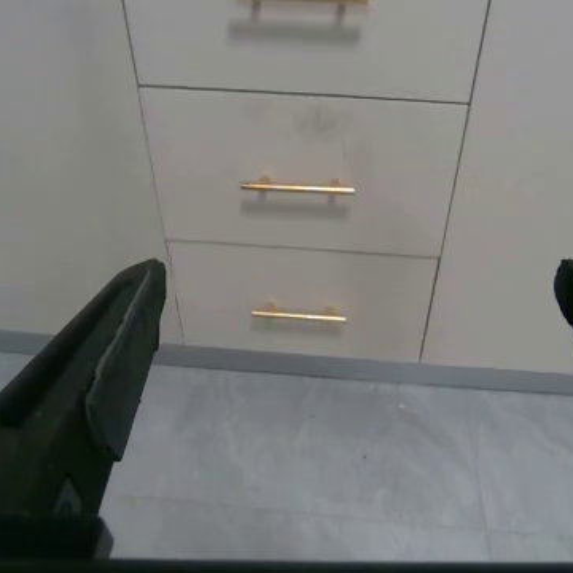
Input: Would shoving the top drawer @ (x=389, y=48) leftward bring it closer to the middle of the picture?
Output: yes
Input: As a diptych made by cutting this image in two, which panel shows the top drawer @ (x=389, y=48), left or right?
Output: right
